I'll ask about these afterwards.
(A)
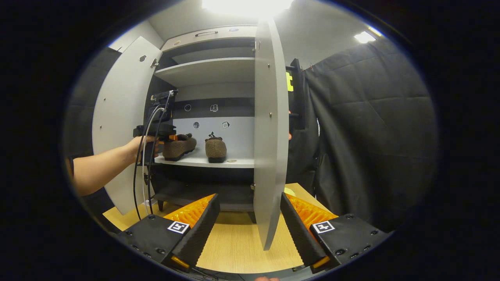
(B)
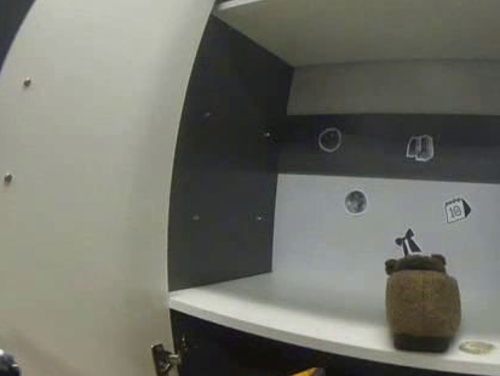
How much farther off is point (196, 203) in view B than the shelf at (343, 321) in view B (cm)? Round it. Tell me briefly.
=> Just about 14 cm.
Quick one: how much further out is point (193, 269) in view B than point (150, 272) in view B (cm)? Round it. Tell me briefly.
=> Looks like 8 cm.
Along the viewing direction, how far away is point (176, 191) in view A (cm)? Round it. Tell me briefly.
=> Depth: 46 cm.
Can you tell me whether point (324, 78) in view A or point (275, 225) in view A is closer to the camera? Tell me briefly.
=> Pretty sure it's point (275, 225) in view A.
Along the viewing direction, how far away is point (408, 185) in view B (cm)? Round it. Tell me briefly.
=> Maybe 59 cm.
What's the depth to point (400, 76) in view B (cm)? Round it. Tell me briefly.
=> Point (400, 76) in view B sits about 62 cm away.
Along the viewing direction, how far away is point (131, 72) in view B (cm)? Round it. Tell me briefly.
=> Point (131, 72) in view B sits about 44 cm away.
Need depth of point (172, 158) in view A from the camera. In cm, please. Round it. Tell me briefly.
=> Close to 40 cm.
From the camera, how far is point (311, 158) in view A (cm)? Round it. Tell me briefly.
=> Around 104 cm.
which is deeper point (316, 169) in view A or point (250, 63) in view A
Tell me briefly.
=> Point (316, 169) in view A is more distant.
